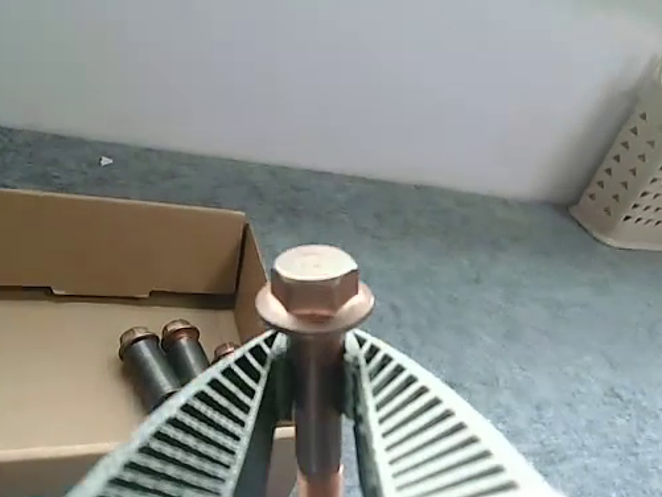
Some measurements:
The straight-line distance between the surface at [588, 411] and the surface at [564, 432] is 3.6 centimetres.
The copper bolt at [311, 398] has a depth from the camera of 12.2 centimetres.
The estimated depth of the surface at [461, 177] from the camera is 60.8 centimetres.
From the viewpoint of this photo, the surface at [564, 432] is 37.6 centimetres away.
The depth of the surface at [128, 489] is 8.5 centimetres.
A string stretched from the surface at [461, 177] to the copper bolt at [311, 398] would measure 51.5 centimetres.
Seen from the camera, the surface at [588, 411] lies at a depth of 40.0 centimetres.
